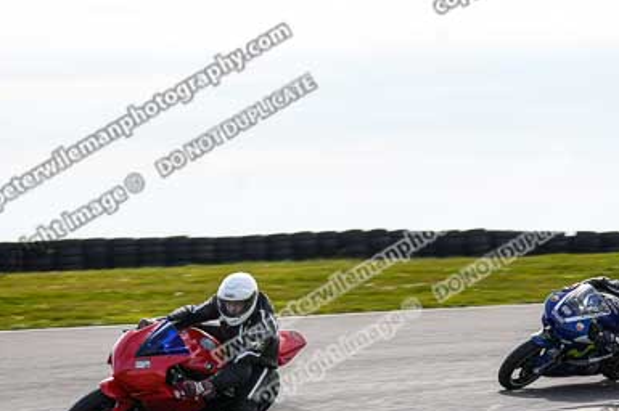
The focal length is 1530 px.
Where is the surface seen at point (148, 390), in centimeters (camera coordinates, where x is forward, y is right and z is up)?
(1168, -123, -142)

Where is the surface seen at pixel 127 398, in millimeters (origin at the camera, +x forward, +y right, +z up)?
(11707, -1396, -1490)

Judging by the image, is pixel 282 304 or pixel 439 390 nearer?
pixel 439 390

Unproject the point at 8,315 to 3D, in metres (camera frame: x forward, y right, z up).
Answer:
(22.06, -4.37, -1.60)

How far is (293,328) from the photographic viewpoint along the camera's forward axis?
809 inches

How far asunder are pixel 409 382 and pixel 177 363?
13.2 ft

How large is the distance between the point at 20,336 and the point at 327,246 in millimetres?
12919

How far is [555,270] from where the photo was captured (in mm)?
29263

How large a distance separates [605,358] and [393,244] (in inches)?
688

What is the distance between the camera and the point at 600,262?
30537 mm

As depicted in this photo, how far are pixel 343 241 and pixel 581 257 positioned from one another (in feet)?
15.9

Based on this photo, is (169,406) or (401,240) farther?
(401,240)

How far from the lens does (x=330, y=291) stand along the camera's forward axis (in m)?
25.4

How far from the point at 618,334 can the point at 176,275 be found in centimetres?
1371

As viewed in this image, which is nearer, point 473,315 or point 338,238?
point 473,315

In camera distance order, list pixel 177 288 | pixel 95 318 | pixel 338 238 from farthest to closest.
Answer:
pixel 338 238, pixel 177 288, pixel 95 318

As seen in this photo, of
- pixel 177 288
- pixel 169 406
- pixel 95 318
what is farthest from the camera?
pixel 177 288

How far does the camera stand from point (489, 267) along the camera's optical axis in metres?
30.5

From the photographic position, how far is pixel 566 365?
1501 centimetres

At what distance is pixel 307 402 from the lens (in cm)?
1411

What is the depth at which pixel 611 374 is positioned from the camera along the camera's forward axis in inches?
606

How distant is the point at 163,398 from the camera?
11786 mm

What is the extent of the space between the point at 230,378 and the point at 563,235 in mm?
23888
